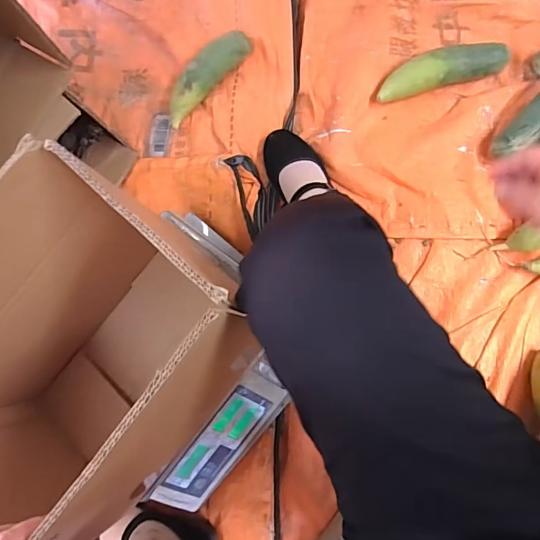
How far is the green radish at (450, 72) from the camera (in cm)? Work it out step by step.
Edge pixels: (379, 86), (509, 51)
Real span ≈ 22.1 cm
Span in the image = √((509 - 379)² + (86 - 51)²) = 135 px
Focal length ≈ 430 px
Distance from the camera = focal length × real span / span in the image = 430 × 22.1 / 135 = 70.4 cm
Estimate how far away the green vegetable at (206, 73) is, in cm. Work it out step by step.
Edge pixels: (245, 34), (169, 113)
Real span ≈ 18.5 cm
Span in the image = √((245 - 169)² + (113 - 34)²) = 110 px
Distance from the camera = focal length × real span / span in the image = 430 × 18.5 / 110 = 72.3 cm
